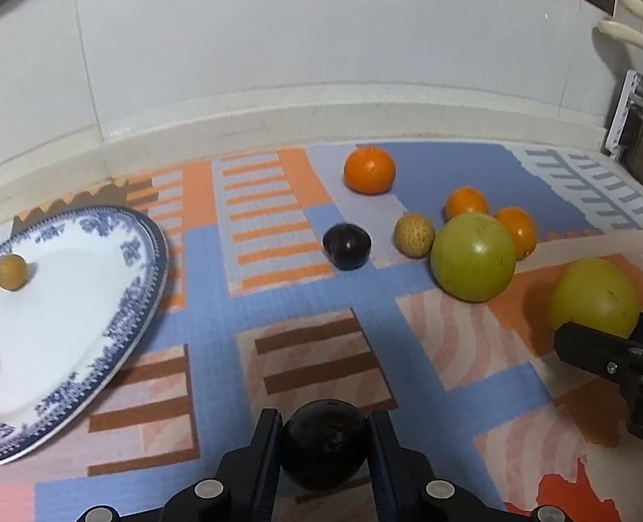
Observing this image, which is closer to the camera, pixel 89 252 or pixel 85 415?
pixel 85 415

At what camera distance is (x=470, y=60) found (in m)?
0.371

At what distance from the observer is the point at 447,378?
0.159m

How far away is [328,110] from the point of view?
0.360 metres

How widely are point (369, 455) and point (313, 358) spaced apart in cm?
7.4

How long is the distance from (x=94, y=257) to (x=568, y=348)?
0.940 ft

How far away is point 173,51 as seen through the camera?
28.8 centimetres

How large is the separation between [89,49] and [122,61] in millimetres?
37

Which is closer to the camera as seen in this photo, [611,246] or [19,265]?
[19,265]

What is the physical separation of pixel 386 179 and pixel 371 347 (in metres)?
0.148

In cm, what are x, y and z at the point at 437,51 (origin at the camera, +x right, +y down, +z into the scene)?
(12.6, -24.2, 35.6)

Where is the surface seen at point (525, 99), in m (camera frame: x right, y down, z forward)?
(0.273, -0.234, 0.421)

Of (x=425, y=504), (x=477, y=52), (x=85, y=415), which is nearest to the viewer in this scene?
(x=425, y=504)

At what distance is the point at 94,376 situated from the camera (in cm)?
14.1

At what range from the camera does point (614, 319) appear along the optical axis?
132 mm

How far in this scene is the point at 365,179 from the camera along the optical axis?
10.83 inches

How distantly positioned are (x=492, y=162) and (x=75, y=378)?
0.402m

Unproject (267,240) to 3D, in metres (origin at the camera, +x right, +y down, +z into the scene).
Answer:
(-0.035, -0.014, 0.240)

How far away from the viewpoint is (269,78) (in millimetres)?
336

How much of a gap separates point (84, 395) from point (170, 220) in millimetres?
158

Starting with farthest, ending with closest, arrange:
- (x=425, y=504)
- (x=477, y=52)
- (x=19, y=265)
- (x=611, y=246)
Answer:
(x=477, y=52) > (x=611, y=246) > (x=19, y=265) > (x=425, y=504)

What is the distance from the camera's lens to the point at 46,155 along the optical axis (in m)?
0.293

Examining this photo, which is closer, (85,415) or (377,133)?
(85,415)
